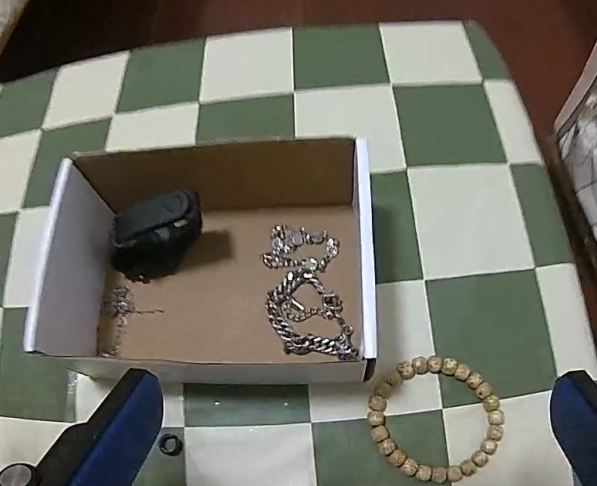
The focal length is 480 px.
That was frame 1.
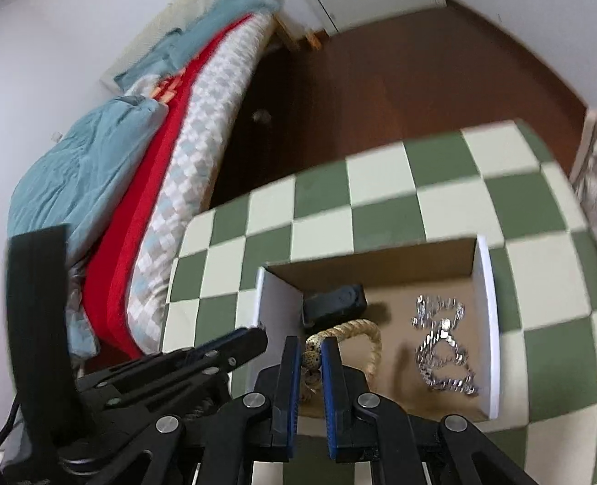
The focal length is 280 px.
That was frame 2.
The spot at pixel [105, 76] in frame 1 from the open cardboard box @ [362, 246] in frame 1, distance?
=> 31.2 cm.
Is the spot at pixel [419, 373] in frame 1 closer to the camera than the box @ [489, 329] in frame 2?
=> No.
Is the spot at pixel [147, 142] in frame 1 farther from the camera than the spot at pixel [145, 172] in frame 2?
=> No.
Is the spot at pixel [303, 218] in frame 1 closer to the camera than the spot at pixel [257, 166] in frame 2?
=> Yes.
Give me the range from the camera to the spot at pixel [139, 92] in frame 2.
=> 146.6 cm.
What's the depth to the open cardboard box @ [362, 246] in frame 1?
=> 23.0 cm.
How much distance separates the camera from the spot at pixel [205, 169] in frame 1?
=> 28.5 cm.
